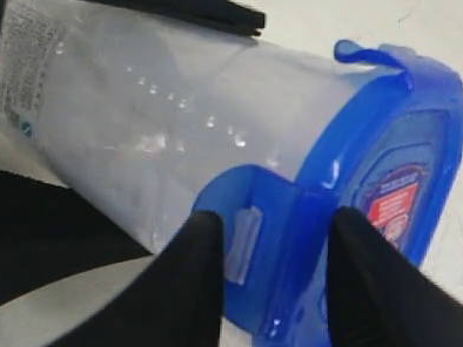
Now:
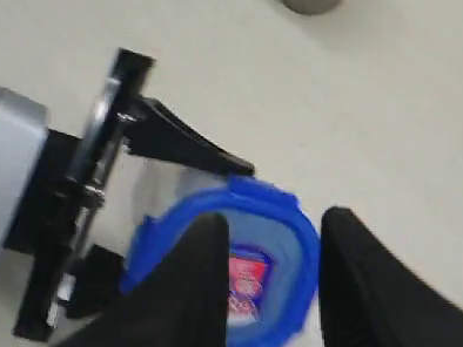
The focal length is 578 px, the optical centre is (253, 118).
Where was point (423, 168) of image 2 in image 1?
out of view
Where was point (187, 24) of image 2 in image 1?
out of view
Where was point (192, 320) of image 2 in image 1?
on the gripper
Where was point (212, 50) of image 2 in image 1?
out of view
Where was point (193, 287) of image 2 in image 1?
on the gripper
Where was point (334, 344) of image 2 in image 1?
on the gripper
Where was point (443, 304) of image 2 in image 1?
on the gripper
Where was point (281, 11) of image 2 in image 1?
out of view
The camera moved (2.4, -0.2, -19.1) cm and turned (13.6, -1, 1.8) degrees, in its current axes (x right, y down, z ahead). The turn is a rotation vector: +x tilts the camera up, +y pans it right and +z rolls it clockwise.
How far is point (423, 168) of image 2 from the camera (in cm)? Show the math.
Match in image 1: out of view, so can't triangulate
Estimated depth ≈ 46.6 cm
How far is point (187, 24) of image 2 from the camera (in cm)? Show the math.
Match in image 1: out of view, so can't triangulate
Estimated depth ≈ 51.7 cm
